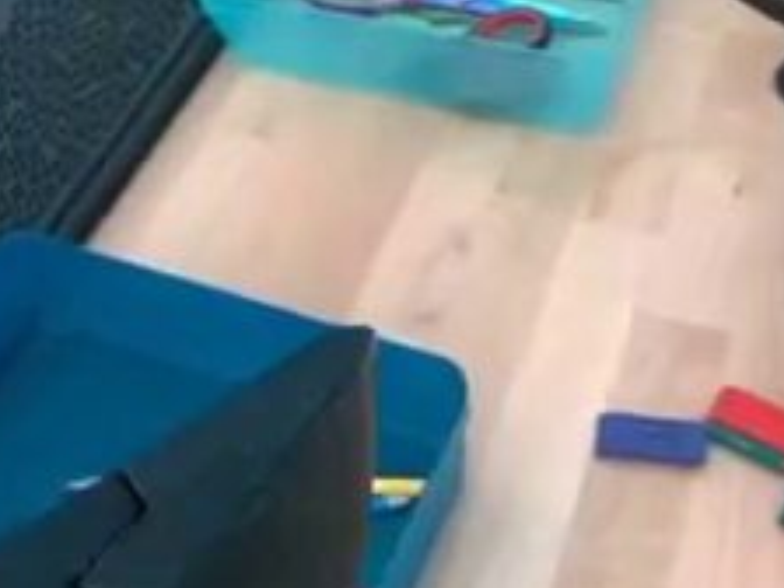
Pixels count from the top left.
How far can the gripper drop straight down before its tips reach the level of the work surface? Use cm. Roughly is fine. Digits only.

38

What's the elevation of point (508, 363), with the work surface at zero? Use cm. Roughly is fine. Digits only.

0

